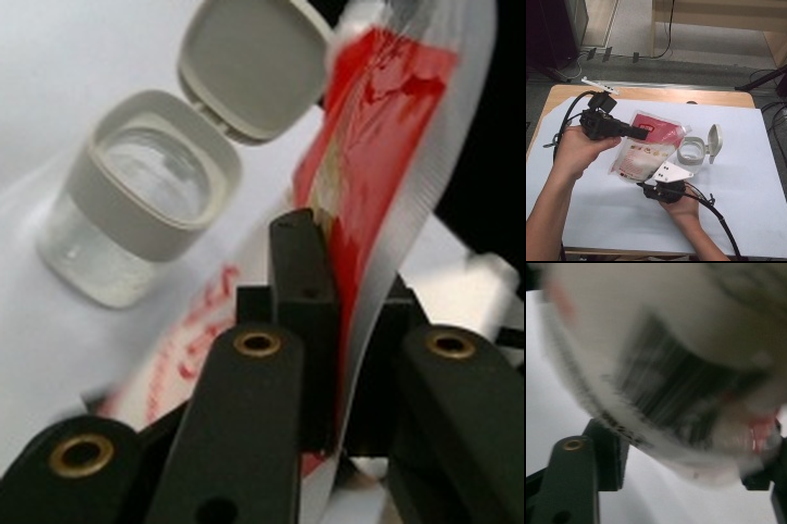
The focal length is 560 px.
(1) Which sits further from the lens, the spot at 211,67 or the jar near 134,203? Tell me briefly.
Solution: That would be the spot at 211,67.
(2) farther from camera: the spot at 430,191 than the spot at 96,209?
Solution: Nope.
(3) If I'm looking through this camera, how far away is the spot at 271,392? Tell me briefly.
Solution: The depth is 66 mm.
(4) Need depth of the spot at 4,11 from the camera. Tell me briefly.
Solution: I'd say 393 mm.
(5) Tell me how far into the scene the spot at 124,278 sits, measured from the camera. Tell me briefly.
Solution: Maybe 301 mm.
